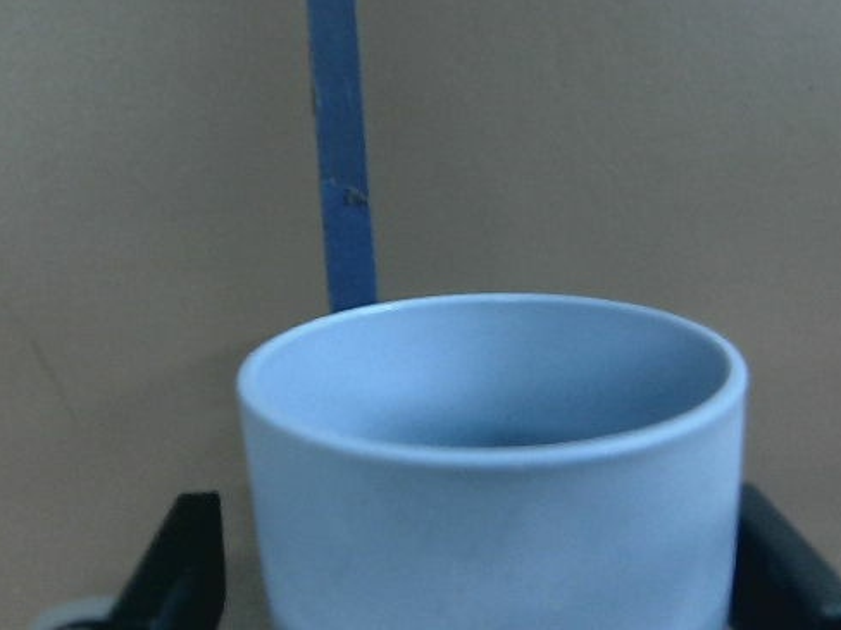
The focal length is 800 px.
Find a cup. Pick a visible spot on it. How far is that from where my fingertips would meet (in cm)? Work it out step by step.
Where the fingertips would meet: pixel (461, 507), depth: about 16.0 cm
Cup: pixel (479, 462), depth: about 10.7 cm
Ahead = object depth - fingertip depth = 10.7 - 16.0 = -5.3 cm
Right of the fingertips: about -0.2 cm
Down from the fingertips: about -2.5 cm
Total distance = sqrt(ahead^2 + right^2 + down^2) = sqrt((-5.3)^2 + (-0.2)^2 + (-2.5)^2) = 5.9 cm
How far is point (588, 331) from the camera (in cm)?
16.7
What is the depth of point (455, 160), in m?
0.170
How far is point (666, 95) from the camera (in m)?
0.177
